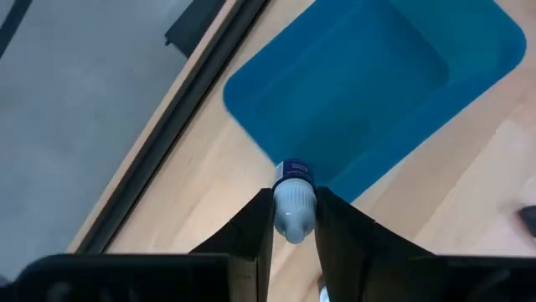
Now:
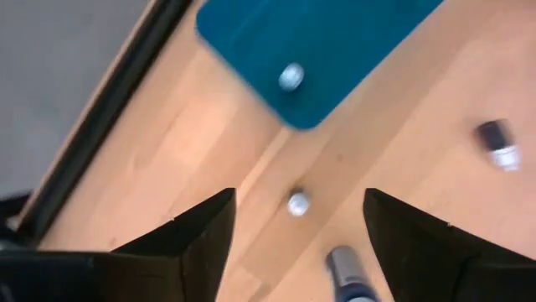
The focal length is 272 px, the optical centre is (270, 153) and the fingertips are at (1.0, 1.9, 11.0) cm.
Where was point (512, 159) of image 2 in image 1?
out of view
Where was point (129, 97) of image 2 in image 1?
[149, 184]
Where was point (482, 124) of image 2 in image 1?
[523, 208]
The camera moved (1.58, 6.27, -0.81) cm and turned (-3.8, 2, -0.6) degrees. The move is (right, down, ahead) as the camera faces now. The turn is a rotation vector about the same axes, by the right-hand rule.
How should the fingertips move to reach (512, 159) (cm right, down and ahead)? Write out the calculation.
Same point in image 1: out of view, so can't triangulate
Depth by eye ≈ 25.9 cm
Right of the camera ≈ 23.4 cm
Down from the camera ≈ 0.6 cm
Offset = (right, down, depth) - fingertips = (23.4, 0.6, 25.9) - (1.0, 1.9, 11.0) = (22.4, -1.3, 14.9) cm
Between the fingers? no
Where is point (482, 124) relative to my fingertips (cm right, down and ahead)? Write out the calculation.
Same point in image 1: (523, 208)
Lens distortion: small
Without the rotation = (523, 208) rotated by (3.8, -2, 0.6) degrees = (503, 191)
Disparity in y = 191 - 124 = 67 px
Pixels from centre = 191 - 153 = 38 px
Depth = (focal length × move down - pixels from centre × move ahead) / disparity = (272 × 6.27 - 38 × (-0.81)) / 67 = (1705.44 - (-30.78)) / 67 = 1736.22 / 67 = 25.9 cm
Right of the camera ≈ 20.5 cm
Down from the camera ≈ -2.8 cm
Offset = (right, down, depth) - fingertips = (20.5, -2.8, 25.9) - (1.0, 1.9, 11.0) = (19.5, -4.7, 14.9) cm
Between the fingers? no
